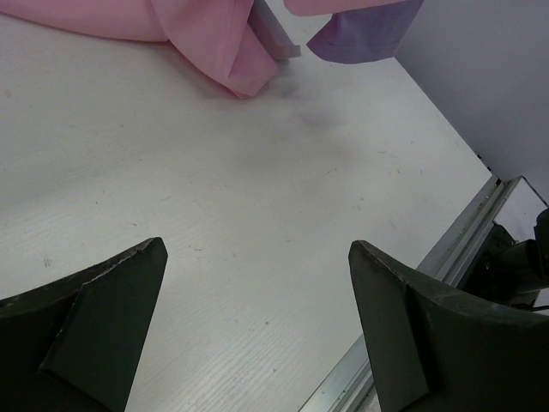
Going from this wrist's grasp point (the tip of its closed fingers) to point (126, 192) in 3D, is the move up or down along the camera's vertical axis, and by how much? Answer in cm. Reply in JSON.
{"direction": "up", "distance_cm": 3.1}

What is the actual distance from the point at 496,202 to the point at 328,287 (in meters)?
0.420

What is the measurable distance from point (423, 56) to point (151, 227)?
642 mm

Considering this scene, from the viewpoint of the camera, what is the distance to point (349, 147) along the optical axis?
1.484 ft

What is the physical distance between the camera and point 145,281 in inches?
5.08

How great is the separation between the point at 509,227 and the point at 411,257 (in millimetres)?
257

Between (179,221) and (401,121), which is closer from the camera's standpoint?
(179,221)

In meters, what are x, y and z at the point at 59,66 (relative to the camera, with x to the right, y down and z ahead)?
(-0.193, -0.132, 0.308)

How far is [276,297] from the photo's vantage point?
306 mm

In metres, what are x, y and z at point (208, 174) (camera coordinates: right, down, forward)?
(-0.059, -0.034, 0.331)

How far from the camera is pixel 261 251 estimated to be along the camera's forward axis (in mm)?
319

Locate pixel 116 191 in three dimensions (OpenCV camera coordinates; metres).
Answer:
(-0.127, -0.015, 0.282)

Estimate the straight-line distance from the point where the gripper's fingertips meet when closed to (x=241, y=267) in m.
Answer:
0.158

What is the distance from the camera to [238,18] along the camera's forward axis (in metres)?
0.318

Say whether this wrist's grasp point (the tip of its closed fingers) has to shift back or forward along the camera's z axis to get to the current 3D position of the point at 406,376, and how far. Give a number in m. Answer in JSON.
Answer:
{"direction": "back", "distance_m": 0.060}

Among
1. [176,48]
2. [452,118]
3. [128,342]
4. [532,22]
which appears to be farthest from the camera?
[452,118]

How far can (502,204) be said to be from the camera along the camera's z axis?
567mm

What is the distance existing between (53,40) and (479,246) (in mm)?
576

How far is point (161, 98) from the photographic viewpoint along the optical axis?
346 millimetres

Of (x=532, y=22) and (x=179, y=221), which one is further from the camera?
(x=532, y=22)

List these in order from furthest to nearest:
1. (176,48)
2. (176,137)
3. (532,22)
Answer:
1. (532,22)
2. (176,48)
3. (176,137)

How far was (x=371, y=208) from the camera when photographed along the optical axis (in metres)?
0.418

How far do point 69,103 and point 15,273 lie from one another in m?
0.155

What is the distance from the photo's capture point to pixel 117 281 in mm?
106

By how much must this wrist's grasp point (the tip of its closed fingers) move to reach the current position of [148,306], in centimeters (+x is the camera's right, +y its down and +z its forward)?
(-4.2, 2.2, -1.7)

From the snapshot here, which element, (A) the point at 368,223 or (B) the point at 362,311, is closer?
(B) the point at 362,311

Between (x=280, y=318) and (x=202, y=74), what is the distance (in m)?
0.282
